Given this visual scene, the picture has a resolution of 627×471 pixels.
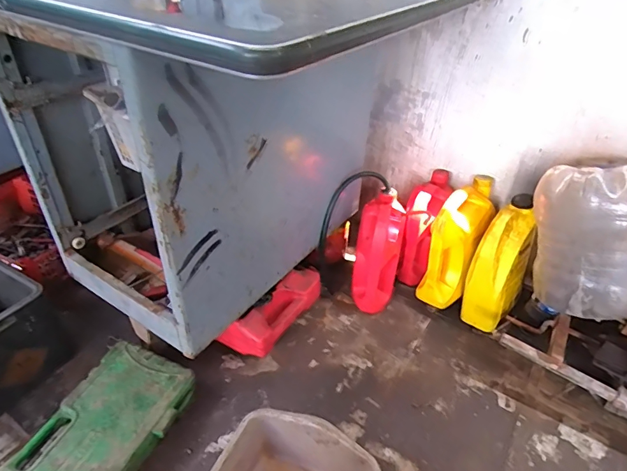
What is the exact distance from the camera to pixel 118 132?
838 mm

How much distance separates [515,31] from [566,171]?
333mm

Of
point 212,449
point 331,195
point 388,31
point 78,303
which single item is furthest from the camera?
point 78,303

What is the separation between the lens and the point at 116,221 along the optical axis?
1034 mm

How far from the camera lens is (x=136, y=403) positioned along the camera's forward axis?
2.822 ft

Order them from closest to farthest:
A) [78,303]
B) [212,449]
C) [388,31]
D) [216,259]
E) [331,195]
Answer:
[388,31] < [216,259] < [212,449] < [331,195] < [78,303]

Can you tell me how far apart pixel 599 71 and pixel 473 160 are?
1.113 ft

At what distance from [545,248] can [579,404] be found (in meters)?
0.373

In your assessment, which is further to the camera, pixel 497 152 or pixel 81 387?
pixel 497 152

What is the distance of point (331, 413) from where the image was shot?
0.949 meters

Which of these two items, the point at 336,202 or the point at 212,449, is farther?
the point at 336,202

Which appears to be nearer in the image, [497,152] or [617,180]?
[617,180]

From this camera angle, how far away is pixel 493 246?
1.037 m

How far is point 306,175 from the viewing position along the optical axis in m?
0.941

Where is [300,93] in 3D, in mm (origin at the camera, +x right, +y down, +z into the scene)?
(-24, -265, 817)

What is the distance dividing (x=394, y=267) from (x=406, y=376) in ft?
0.907

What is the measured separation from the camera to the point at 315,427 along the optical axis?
31.07 inches

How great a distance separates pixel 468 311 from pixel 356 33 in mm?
843

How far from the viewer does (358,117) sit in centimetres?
101.8

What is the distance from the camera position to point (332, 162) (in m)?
1.010

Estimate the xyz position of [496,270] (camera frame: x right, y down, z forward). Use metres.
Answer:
(0.444, 0.084, 1.059)

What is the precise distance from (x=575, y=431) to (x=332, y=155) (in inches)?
31.38

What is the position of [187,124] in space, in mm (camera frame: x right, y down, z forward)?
(-174, -153, 603)
